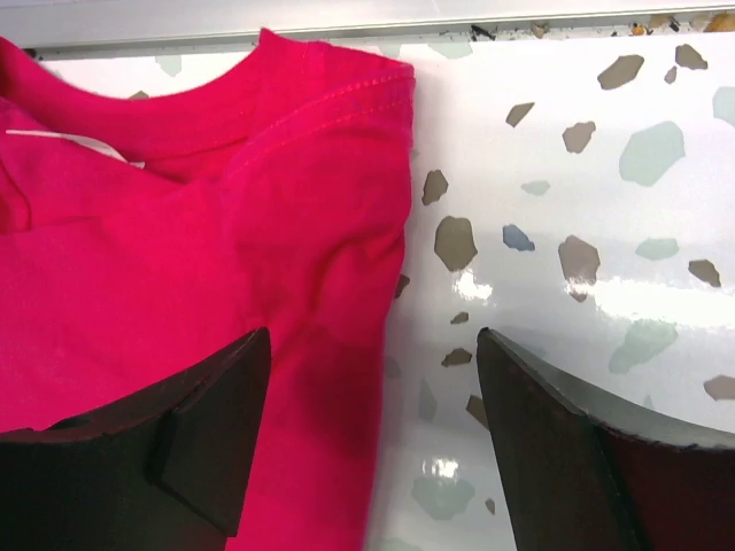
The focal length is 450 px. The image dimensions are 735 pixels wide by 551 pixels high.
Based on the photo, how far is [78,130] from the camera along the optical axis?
19.6 cm

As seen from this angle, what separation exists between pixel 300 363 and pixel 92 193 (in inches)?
4.64

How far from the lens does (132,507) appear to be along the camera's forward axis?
6.5 centimetres

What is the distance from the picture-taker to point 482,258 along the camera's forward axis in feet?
0.50

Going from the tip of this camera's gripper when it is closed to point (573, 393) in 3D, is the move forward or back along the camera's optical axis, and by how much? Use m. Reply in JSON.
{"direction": "back", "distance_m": 0.060}

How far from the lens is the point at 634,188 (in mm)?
140

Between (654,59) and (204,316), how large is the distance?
17.9 cm

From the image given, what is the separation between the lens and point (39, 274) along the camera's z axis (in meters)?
0.20

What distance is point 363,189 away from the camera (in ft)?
0.48

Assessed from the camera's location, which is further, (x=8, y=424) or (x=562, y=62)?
(x=8, y=424)

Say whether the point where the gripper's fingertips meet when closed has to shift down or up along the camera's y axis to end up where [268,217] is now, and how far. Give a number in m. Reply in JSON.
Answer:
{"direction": "up", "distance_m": 0.040}

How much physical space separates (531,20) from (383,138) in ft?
0.21

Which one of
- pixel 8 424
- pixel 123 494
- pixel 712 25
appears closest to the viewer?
pixel 123 494

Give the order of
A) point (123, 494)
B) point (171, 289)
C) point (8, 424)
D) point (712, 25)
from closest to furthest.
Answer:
point (123, 494), point (712, 25), point (171, 289), point (8, 424)

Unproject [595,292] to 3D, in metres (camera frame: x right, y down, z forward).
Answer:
(0.070, 0.003, 0.144)

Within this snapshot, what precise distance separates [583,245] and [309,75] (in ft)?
0.36

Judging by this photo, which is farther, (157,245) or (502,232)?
(157,245)

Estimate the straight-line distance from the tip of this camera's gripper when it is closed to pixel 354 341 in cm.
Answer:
0.9

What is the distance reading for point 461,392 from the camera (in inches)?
6.18

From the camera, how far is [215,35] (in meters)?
0.18

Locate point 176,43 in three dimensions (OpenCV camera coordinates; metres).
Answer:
(-0.083, -0.099, 0.185)

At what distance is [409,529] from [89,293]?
0.16 metres

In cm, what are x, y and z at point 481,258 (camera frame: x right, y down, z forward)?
(3.6, -0.8, 15.4)

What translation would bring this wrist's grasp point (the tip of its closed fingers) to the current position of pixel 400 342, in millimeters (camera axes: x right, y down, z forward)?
(10, 4, 13)

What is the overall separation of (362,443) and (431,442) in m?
0.02

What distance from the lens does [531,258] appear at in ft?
0.49

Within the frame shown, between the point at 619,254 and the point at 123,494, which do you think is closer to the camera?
the point at 123,494
